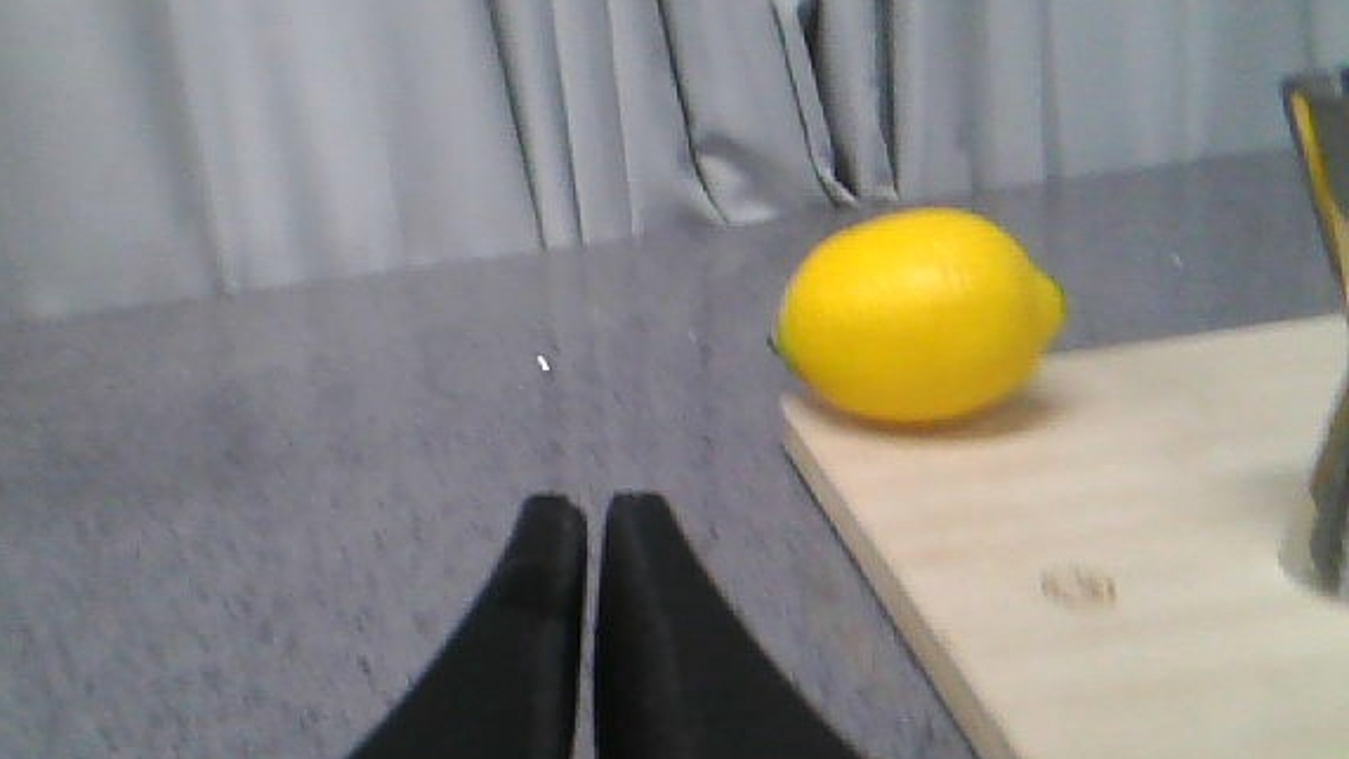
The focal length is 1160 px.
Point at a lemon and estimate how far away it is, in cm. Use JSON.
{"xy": [920, 312], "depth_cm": 35.2}
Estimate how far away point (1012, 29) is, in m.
0.75
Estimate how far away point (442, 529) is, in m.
0.39
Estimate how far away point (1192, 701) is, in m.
0.24
